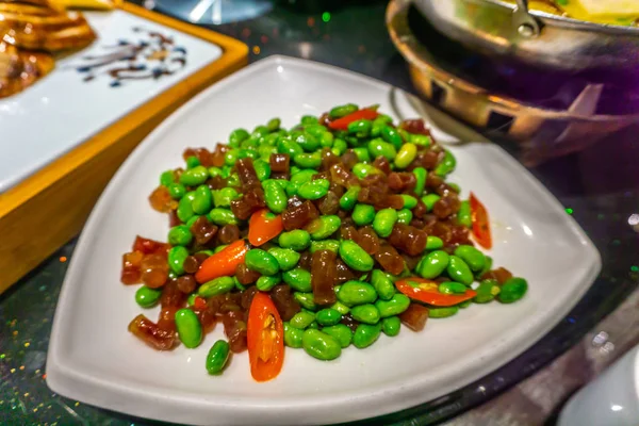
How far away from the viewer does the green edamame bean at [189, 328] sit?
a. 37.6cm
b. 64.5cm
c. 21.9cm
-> c
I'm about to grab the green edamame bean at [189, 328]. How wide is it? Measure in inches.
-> 0.3in
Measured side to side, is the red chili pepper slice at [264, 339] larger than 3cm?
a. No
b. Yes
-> a
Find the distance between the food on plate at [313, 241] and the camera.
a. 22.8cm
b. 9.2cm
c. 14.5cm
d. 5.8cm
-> a
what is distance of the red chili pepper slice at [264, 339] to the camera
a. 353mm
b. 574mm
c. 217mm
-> c
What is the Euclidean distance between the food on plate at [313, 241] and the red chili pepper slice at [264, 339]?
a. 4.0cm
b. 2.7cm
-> a
